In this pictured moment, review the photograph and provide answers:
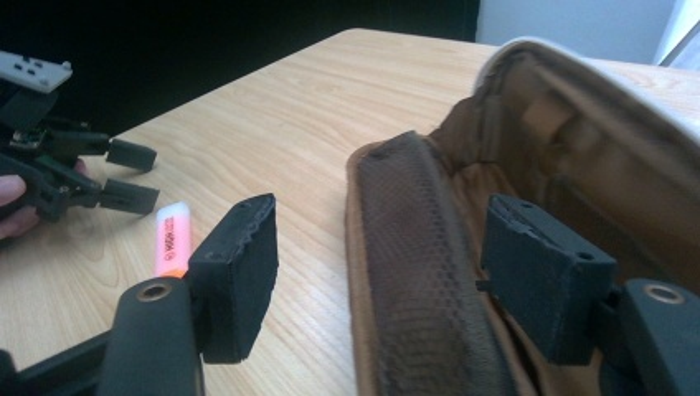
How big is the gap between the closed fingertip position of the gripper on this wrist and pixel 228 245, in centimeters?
5.1

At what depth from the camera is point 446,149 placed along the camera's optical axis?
26.3 centimetres

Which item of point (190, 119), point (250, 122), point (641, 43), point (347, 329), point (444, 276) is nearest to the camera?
point (444, 276)

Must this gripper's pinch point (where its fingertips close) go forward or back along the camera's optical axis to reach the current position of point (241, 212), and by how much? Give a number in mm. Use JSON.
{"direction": "back", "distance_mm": 23}

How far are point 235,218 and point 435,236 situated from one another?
0.342 feet

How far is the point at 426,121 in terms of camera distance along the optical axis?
35.6 centimetres

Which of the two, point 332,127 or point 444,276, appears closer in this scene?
point 444,276

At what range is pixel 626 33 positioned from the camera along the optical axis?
137.1cm

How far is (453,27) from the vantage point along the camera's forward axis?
1.55 m

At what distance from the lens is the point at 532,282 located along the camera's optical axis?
3.07 inches

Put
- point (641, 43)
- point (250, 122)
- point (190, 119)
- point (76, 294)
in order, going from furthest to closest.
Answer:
1. point (641, 43)
2. point (190, 119)
3. point (250, 122)
4. point (76, 294)

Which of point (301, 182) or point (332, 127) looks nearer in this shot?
point (301, 182)

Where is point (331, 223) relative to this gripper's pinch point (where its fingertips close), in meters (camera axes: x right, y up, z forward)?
(-0.022, -0.013, 0.155)

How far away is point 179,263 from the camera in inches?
9.50

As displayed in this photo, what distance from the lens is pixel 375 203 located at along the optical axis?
20.6cm

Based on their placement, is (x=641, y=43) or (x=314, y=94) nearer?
(x=314, y=94)

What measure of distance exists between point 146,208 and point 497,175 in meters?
0.28

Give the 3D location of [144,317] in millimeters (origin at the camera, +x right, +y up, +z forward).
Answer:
(-33, -19, 58)

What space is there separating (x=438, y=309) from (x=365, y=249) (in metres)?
0.06

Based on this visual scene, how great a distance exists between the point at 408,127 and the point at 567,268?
296 mm

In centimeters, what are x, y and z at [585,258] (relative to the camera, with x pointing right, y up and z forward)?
(4.6, -1.2, 6.9)

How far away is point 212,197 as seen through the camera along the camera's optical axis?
317mm

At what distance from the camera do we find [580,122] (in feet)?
0.49

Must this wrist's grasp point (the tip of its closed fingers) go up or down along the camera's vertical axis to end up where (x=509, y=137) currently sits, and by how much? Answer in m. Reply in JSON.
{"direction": "up", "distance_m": 0.045}

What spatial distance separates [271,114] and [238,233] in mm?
367

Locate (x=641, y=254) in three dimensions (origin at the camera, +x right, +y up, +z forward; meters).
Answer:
(0.106, -0.021, 0.130)

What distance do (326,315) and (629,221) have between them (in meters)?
0.15
